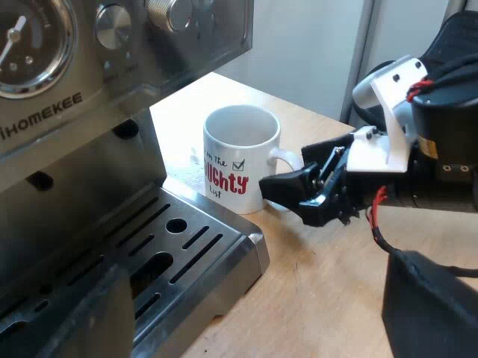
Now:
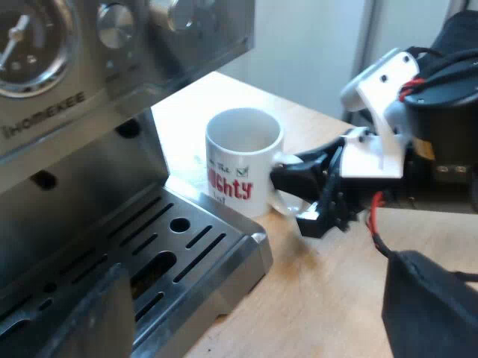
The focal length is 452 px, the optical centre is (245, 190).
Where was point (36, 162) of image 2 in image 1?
[33, 163]
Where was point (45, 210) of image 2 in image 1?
[41, 210]
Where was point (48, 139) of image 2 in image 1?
[46, 140]
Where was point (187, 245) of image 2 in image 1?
[183, 246]
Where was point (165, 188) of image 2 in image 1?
[162, 189]
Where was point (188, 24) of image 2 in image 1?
[187, 25]
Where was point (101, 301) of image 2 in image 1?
on the gripper
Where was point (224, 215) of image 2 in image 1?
[220, 215]
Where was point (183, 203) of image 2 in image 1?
[180, 203]
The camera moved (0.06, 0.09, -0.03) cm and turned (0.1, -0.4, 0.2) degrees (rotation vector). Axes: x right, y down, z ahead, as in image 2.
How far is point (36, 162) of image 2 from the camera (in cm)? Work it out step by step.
In image 1: (33, 163)
Lens distortion: small
With the camera's turn undone = (33, 163) rotated by (-0.1, 0.4, -0.2) degrees = (37, 165)
Parallax in y = 165 - 162 = 3 px, too small to triangulate
Estimated depth ≈ 19.6 cm
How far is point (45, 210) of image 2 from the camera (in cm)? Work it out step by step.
In image 1: (41, 210)
Lens distortion: small
With the camera's turn undone = (41, 210) rotated by (-0.1, 0.4, -0.2) degrees = (45, 211)
Parallax in y = 211 - 210 = 1 px, too small to triangulate
Estimated depth ≈ 34.7 cm
